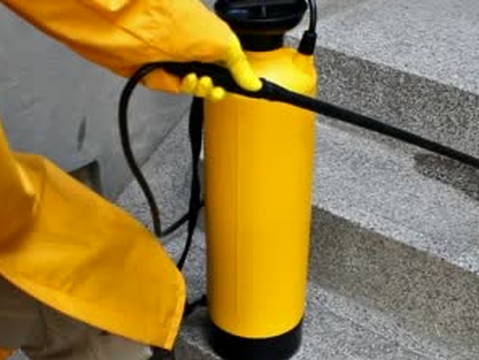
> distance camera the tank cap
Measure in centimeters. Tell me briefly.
Roughly 184 cm from the viewpoint.
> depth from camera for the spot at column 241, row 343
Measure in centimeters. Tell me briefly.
Roughly 210 cm from the viewpoint.
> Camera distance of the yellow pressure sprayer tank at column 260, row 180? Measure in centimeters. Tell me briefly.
Roughly 193 cm.
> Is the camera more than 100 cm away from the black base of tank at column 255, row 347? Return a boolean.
True
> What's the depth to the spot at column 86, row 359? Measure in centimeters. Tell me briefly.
I'd estimate 179 cm.
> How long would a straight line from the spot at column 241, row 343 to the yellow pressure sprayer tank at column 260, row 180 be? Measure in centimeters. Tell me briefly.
About 30 cm, straight-line.
